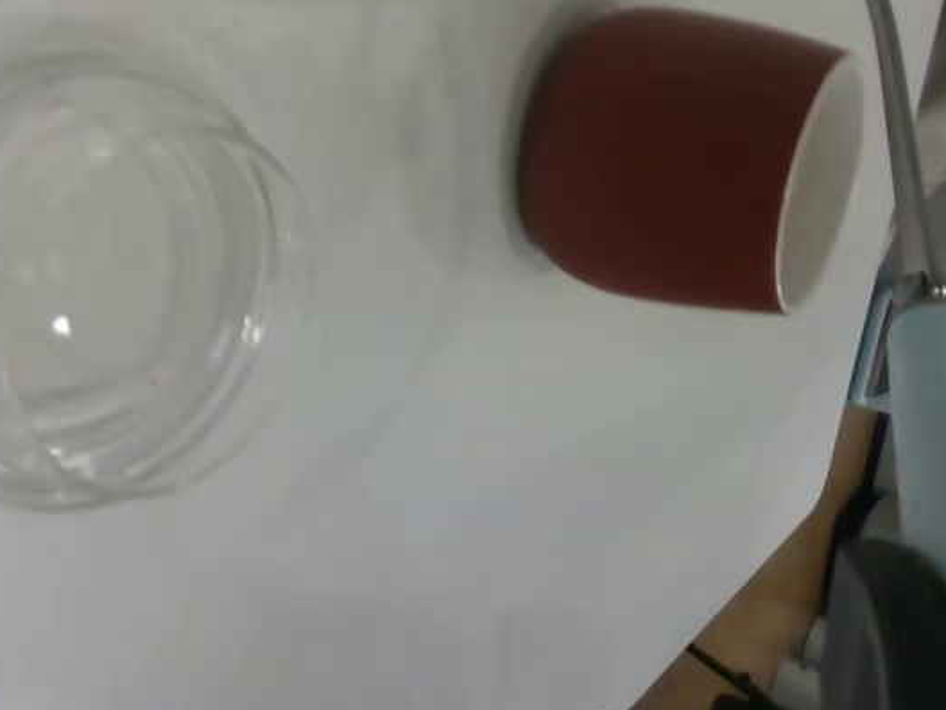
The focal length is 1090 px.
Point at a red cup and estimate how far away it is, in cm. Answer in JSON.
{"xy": [692, 142], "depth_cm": 30.8}
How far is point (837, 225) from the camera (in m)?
0.363
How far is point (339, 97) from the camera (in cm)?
26.8
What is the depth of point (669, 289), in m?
0.332
